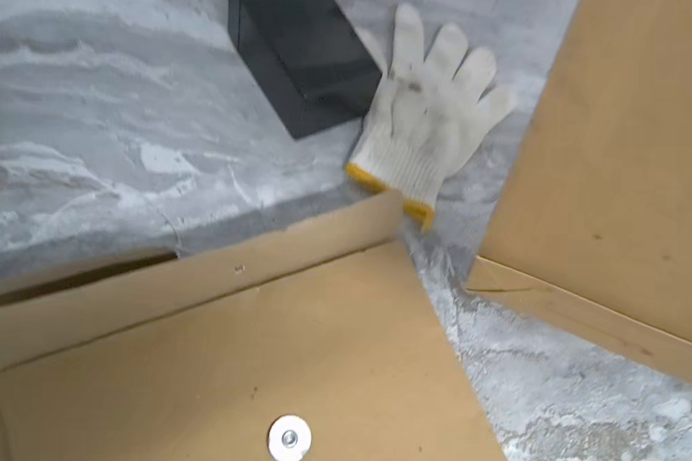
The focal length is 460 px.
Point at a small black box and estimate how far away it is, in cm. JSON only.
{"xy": [302, 50], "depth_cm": 33.1}
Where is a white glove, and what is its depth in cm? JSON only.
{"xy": [430, 121], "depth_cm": 40.2}
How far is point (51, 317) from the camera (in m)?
0.229
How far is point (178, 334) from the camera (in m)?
0.267
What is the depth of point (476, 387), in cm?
32.8
